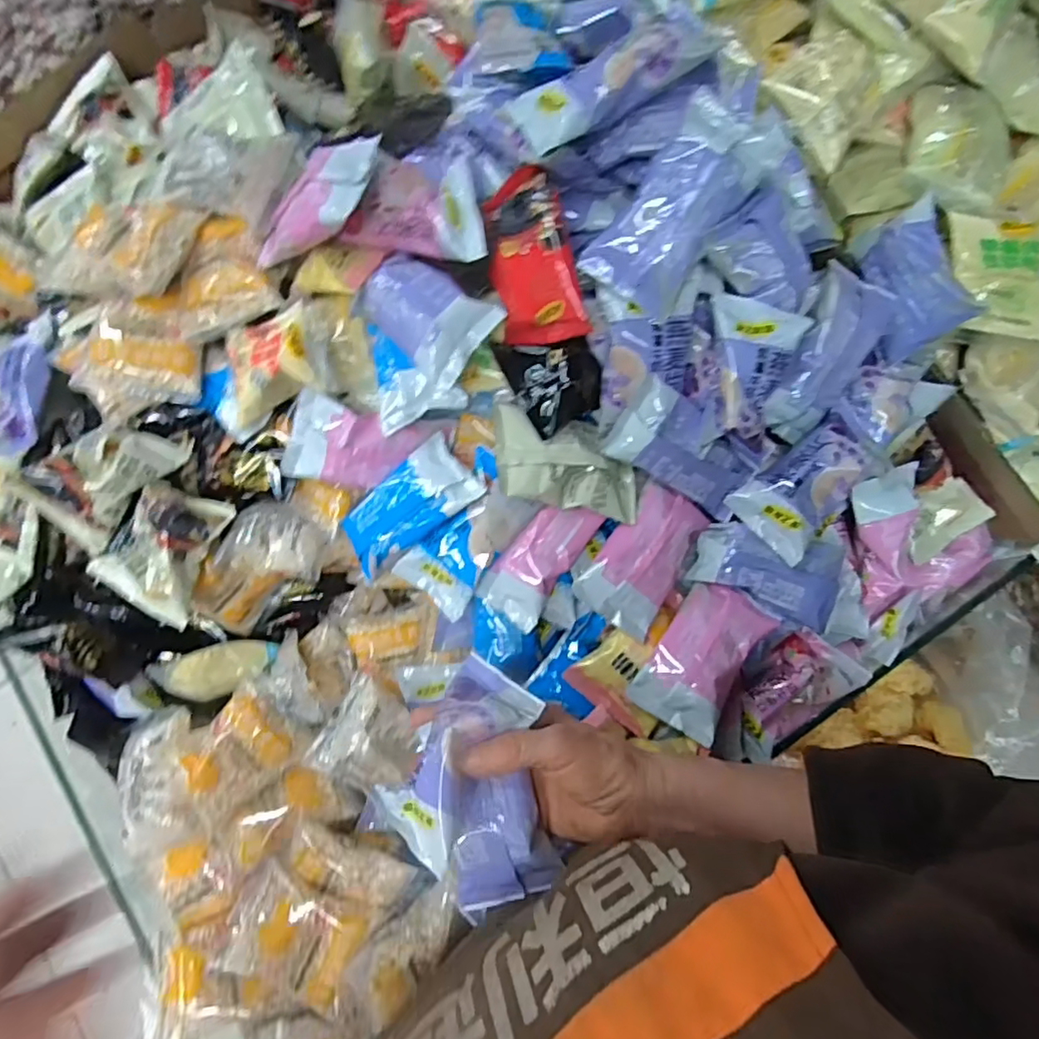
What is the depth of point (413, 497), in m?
0.449
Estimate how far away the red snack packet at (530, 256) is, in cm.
40.2
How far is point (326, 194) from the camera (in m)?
0.411
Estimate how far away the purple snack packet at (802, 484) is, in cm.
45.2
